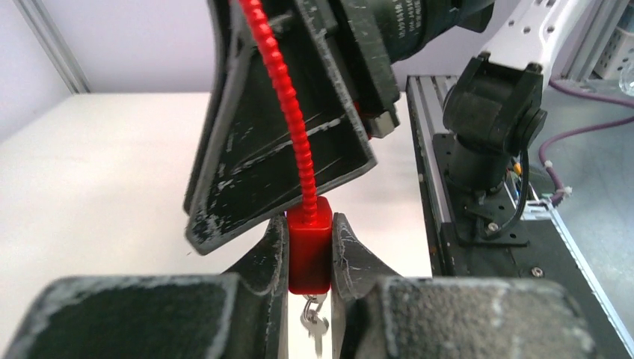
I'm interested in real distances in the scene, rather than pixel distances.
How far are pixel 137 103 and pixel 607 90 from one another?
87.2 centimetres

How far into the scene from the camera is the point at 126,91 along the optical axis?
71.7 centimetres

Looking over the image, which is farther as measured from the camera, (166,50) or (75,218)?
(166,50)

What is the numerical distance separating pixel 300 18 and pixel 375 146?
0.395m

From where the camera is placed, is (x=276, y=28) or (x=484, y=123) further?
(x=484, y=123)

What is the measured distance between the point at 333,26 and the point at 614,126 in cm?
57.9

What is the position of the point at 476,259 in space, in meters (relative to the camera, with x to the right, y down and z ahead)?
(0.158, 0.080, 0.321)

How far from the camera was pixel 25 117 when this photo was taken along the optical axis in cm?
62.0

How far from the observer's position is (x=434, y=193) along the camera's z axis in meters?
0.393

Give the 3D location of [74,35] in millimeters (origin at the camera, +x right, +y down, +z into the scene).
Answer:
(-494, -292, 642)

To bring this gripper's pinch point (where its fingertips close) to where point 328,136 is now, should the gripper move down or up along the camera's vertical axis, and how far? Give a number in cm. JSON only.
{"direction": "up", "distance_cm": 3.4}

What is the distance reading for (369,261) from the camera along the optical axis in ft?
0.291

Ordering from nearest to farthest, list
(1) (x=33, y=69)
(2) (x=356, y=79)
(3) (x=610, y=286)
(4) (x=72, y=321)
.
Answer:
(4) (x=72, y=321)
(2) (x=356, y=79)
(3) (x=610, y=286)
(1) (x=33, y=69)

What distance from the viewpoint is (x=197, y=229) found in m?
0.121

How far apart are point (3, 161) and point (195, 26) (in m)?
0.393

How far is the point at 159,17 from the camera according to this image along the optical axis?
0.608m

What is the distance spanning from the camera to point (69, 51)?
0.665 meters

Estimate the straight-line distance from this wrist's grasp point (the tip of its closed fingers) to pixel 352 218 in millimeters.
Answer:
235

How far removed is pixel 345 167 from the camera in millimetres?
128

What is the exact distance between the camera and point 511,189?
388mm

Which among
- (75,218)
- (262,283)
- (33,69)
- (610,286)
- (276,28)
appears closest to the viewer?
(262,283)

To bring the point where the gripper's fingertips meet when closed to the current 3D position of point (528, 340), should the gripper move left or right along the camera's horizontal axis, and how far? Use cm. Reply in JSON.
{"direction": "right", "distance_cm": 2.3}

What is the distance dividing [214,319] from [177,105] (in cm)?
66.7

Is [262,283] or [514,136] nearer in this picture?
[262,283]

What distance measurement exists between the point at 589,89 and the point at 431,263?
1.626ft

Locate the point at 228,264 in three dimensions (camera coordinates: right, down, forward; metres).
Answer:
(-0.097, 0.089, 0.341)

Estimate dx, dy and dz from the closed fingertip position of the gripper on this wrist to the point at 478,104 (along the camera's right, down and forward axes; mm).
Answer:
(153, -90, 153)
